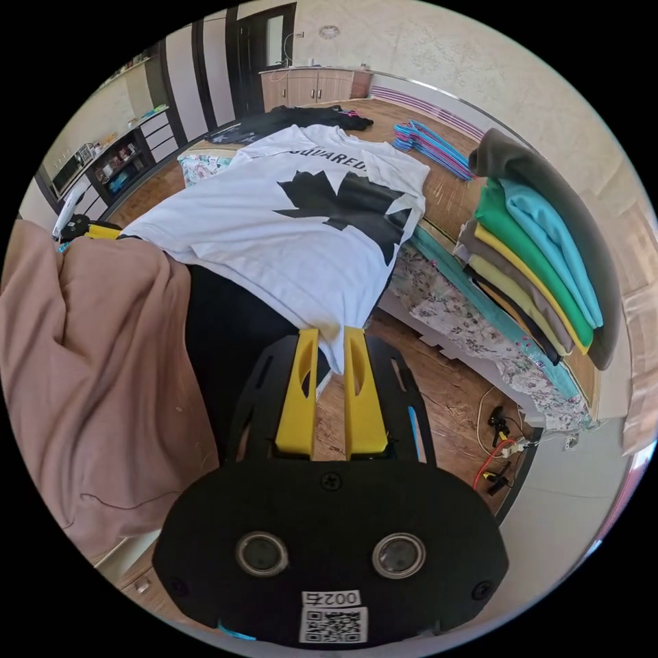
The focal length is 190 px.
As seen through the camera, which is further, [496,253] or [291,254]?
[496,253]

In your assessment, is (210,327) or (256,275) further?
(256,275)

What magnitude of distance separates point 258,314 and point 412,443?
13.9 centimetres

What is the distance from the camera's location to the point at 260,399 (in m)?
0.07

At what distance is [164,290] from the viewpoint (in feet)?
0.43

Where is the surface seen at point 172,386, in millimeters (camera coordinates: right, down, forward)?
(-112, 38, 106)

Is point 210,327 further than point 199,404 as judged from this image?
Yes

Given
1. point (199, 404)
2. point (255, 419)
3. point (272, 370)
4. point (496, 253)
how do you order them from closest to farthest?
point (255, 419) < point (272, 370) < point (199, 404) < point (496, 253)

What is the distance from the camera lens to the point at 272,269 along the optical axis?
0.17 m

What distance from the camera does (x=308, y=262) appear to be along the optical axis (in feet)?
0.60

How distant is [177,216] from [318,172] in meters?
0.31

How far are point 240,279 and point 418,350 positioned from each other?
782 mm

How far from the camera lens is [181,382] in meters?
0.11

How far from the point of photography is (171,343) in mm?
118

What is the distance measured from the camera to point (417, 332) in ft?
2.59

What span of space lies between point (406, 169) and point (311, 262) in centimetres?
47.5

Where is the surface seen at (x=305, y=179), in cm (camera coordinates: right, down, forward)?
(-5.4, -32.1, 32.7)

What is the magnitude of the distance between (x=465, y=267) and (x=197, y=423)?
1.483 feet

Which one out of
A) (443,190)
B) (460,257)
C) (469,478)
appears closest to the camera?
(460,257)

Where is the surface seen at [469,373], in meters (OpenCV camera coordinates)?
(0.652, 0.187, 0.762)

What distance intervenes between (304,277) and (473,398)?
956 mm

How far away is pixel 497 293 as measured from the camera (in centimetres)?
27.8

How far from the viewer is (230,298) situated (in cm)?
14.9
